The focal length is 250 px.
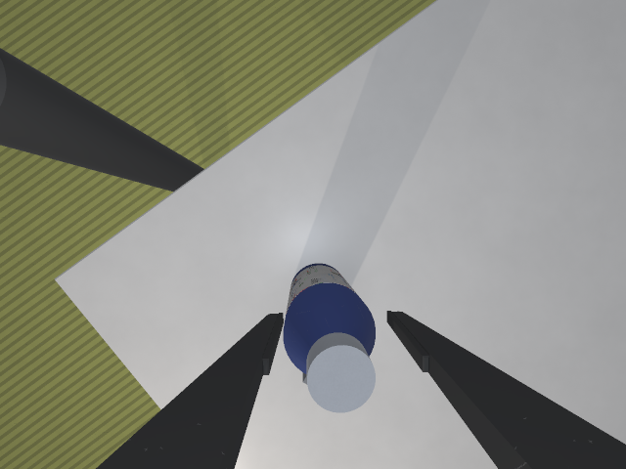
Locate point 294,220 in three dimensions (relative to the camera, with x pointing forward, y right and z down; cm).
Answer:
(25.7, -1.8, -1.4)

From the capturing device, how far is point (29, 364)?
968mm

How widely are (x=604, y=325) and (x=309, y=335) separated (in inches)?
13.92

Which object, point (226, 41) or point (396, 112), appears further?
point (226, 41)

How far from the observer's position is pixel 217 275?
0.255 metres

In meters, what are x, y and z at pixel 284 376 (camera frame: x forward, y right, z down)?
(0.262, -0.030, 0.147)

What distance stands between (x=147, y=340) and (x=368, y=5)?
4.229ft

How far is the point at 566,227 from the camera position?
0.271m

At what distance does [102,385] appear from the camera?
3.223ft

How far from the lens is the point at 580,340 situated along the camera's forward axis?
275 millimetres

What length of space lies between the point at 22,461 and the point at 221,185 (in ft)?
5.116

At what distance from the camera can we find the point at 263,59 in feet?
3.186

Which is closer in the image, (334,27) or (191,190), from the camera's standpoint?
(191,190)

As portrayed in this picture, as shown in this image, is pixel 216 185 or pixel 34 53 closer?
pixel 216 185

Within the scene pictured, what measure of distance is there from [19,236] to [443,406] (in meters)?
1.425

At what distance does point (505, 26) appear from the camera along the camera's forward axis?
261 millimetres

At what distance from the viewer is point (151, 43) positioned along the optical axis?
3.119ft
